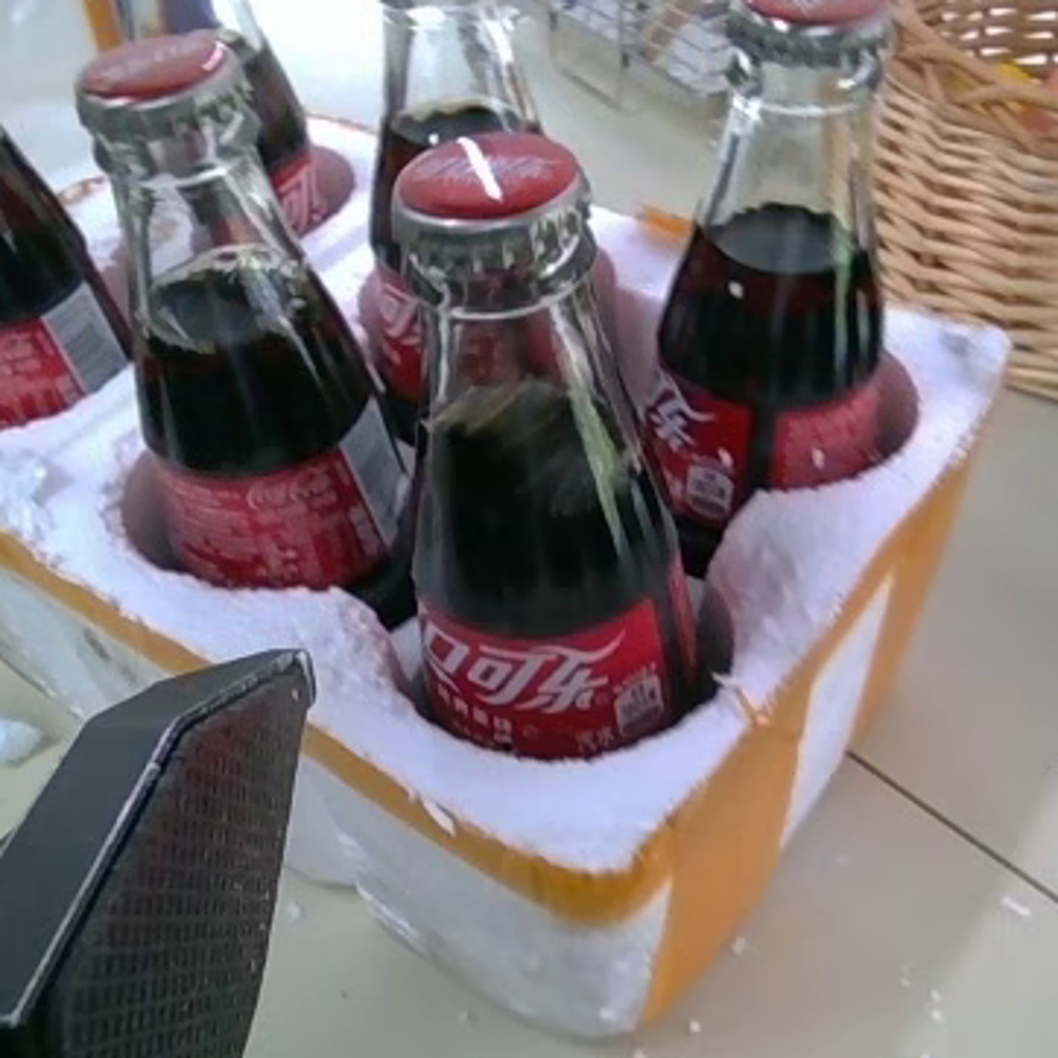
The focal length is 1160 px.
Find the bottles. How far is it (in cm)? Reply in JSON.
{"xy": [512, 489], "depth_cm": 17.3}
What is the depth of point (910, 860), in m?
0.30
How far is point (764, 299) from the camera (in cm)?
22.0
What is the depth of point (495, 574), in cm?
17.9
